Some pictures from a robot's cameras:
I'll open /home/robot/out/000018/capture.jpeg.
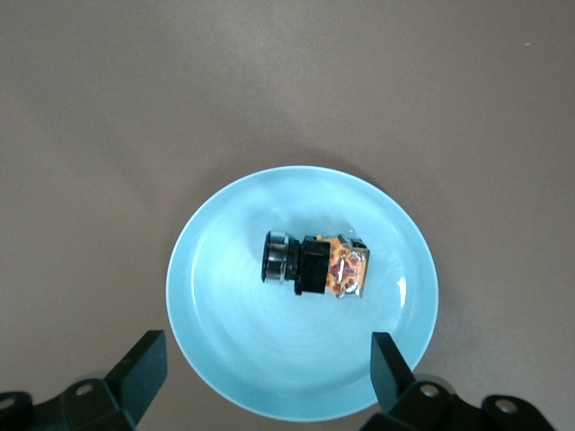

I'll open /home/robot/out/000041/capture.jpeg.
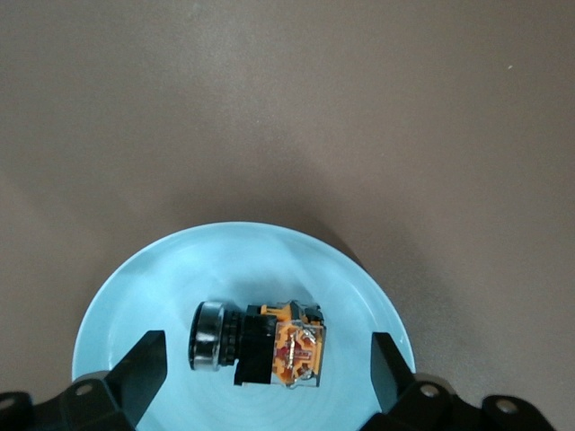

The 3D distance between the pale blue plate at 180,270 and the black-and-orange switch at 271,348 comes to 6.5 cm.
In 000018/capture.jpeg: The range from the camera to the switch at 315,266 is 22.1 cm.
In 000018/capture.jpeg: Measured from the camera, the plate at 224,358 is 26.3 cm away.
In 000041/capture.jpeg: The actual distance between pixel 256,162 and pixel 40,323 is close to 16.0 cm.
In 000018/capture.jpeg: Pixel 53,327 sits 27.3 cm from the camera.
